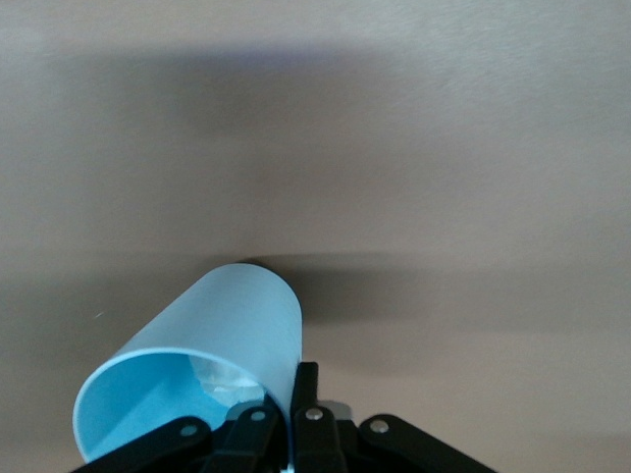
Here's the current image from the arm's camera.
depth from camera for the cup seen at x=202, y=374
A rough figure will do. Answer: 191 millimeters
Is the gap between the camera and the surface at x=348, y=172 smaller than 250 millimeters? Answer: yep
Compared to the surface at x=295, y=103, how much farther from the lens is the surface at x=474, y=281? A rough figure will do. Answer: 28 millimeters
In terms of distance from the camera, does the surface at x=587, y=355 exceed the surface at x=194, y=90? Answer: yep
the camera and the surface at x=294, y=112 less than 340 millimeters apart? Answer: yep
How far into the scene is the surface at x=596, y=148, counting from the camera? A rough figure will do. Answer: 165 millimeters
